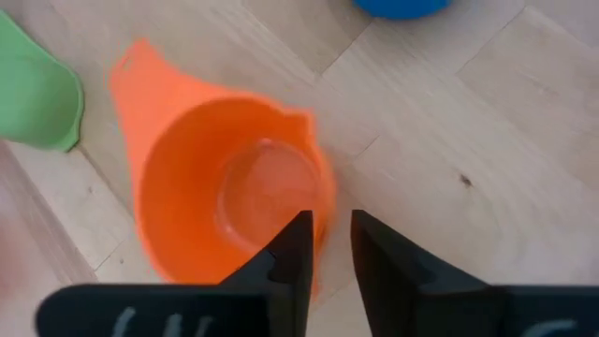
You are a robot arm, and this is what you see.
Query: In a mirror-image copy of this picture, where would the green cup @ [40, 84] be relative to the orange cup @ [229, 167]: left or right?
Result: Right
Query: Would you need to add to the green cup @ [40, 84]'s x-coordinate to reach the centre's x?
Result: Yes
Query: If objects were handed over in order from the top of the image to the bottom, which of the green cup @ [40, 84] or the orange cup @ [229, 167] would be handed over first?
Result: The green cup
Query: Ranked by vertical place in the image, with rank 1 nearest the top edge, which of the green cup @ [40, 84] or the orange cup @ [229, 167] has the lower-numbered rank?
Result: The green cup
